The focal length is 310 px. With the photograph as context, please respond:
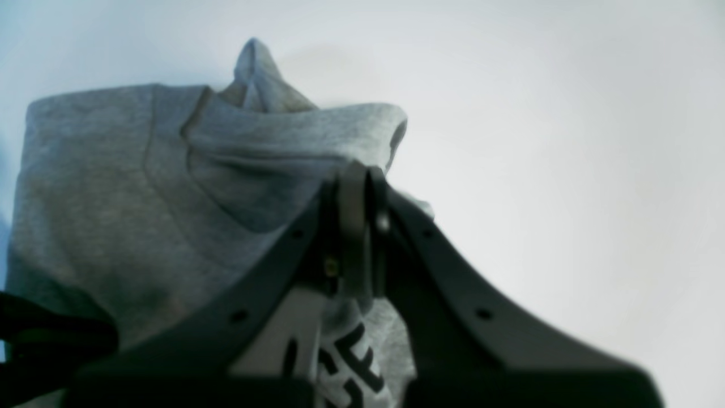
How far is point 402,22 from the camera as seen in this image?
0.21 metres

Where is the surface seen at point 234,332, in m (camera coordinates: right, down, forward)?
(-0.023, 0.023, 0.054)

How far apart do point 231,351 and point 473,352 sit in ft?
0.14

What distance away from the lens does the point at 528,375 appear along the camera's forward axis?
0.04m

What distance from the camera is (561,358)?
1.95 inches

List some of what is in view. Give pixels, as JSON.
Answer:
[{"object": "T-shirt", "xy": [114, 187]}]

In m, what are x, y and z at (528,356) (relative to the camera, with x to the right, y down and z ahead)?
(0.027, 0.025, 0.050)

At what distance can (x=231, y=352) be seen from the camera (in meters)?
0.05

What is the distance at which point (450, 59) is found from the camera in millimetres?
214

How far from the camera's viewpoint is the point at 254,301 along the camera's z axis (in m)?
0.06

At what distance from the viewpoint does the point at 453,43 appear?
0.706 ft

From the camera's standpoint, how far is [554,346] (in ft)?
0.17
